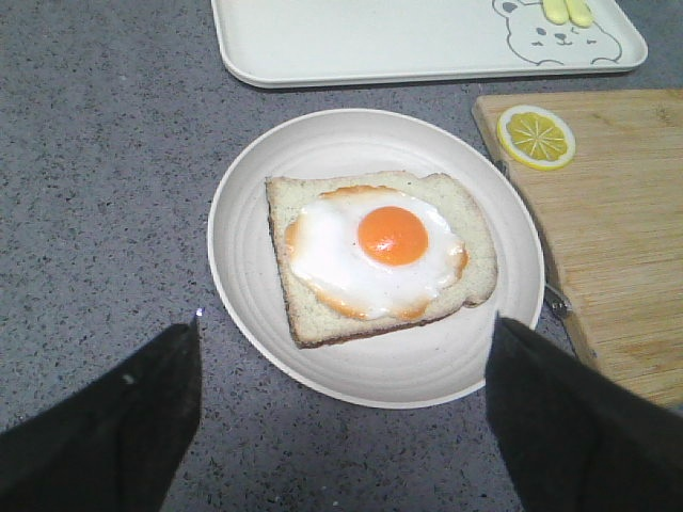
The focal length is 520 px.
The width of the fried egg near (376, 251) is 8.9 centimetres.
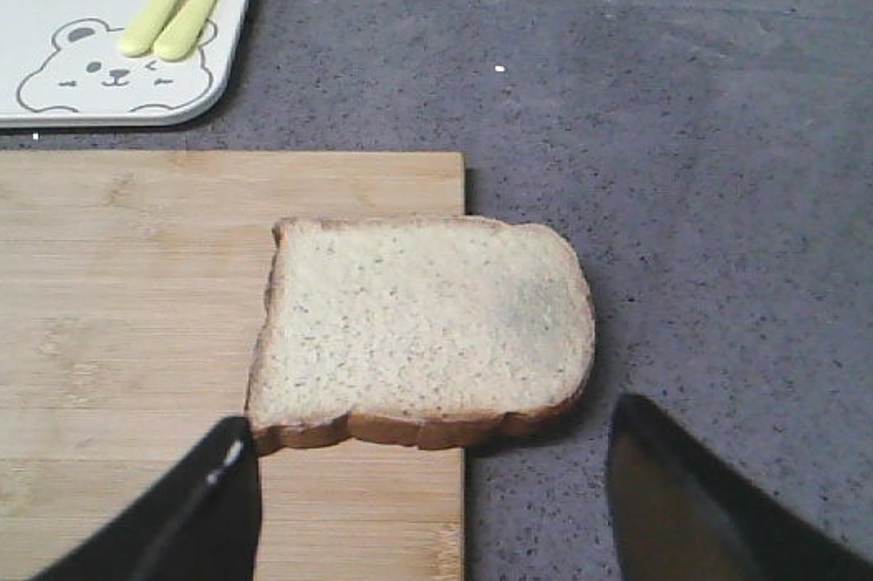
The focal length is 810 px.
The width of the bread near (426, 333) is 13.6 centimetres.
